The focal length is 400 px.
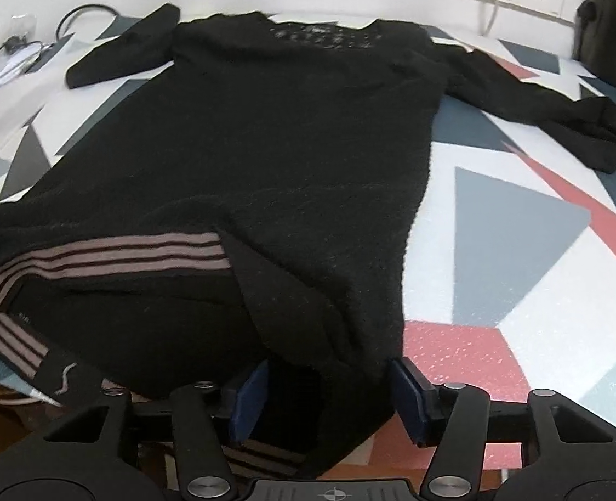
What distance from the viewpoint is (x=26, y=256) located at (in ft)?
0.64

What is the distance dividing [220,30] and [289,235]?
364 mm

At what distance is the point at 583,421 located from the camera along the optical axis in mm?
68

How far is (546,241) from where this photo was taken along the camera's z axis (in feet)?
0.76

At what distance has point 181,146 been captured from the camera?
0.949 ft

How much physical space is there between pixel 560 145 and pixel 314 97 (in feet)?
0.75

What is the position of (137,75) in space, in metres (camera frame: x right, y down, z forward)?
(-0.197, -0.202, 0.415)

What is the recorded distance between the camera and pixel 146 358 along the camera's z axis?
0.16 metres

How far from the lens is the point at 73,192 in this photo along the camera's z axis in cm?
25.1

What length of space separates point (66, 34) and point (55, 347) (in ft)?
2.23

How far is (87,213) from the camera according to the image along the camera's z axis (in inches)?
9.15

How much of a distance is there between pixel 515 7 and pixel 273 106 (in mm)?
473

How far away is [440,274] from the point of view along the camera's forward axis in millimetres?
213

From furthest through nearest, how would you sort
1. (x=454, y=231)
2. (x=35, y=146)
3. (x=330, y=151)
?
(x=35, y=146) > (x=330, y=151) > (x=454, y=231)

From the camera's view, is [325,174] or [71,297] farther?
[325,174]

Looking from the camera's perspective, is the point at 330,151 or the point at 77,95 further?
the point at 77,95

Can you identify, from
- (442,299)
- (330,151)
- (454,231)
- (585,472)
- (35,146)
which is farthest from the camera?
(35,146)

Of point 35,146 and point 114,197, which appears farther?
point 35,146

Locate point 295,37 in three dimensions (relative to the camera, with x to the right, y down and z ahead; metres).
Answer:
(-0.016, -0.241, 0.424)

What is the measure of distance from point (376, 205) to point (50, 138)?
1.046 ft

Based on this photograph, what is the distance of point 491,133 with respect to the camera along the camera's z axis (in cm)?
32.1

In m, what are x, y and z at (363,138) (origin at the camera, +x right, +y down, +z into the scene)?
(0.040, -0.081, 0.289)

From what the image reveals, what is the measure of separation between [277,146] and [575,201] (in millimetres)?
226
